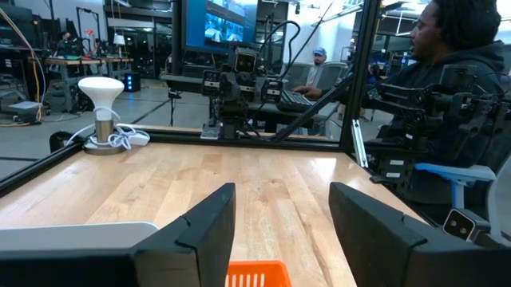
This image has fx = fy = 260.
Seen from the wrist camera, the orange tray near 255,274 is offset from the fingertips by 1.2 cm to the left.
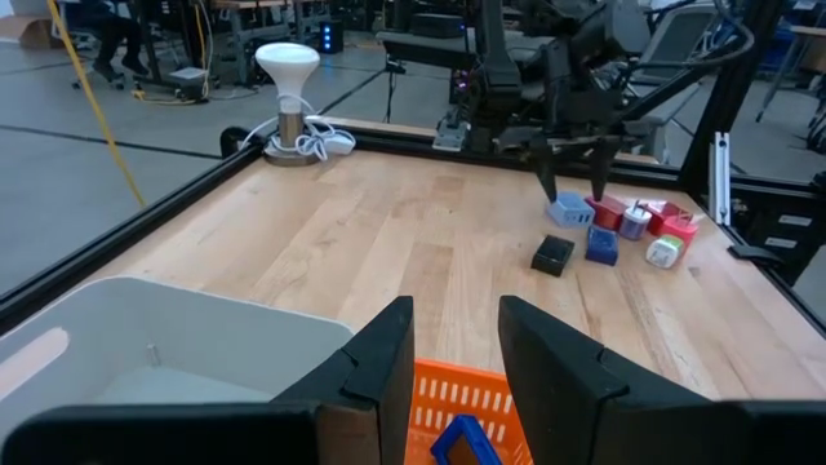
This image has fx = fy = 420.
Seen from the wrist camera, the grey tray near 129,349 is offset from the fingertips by 22.4 cm to the left.
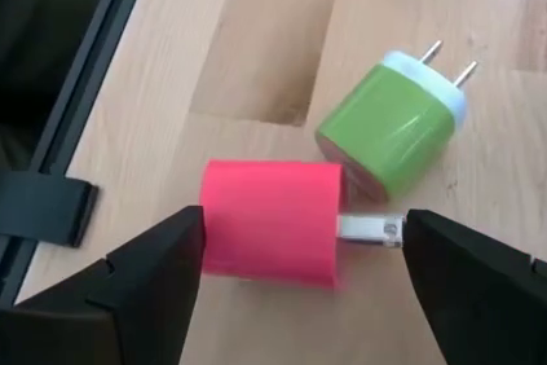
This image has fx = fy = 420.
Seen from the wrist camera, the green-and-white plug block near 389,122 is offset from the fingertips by 2.3 cm to the right.
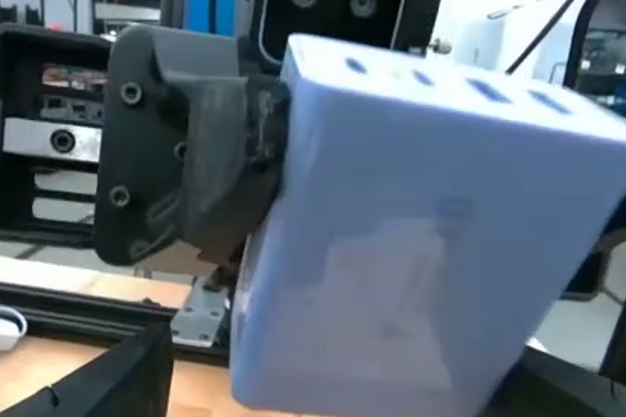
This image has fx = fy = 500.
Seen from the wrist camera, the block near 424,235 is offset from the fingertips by 1.3 cm to the right.
